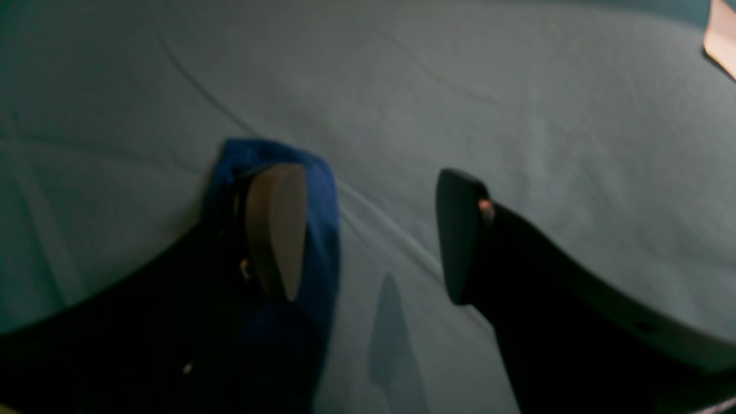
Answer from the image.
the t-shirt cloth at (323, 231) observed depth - 16.9 cm.
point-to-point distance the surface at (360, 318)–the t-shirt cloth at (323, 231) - 4.8 cm.
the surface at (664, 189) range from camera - 16.1 cm.
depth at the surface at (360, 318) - 15.4 cm.
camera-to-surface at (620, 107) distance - 17.6 cm.
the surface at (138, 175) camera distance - 18.9 cm.
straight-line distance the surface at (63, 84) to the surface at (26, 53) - 5.3 cm.
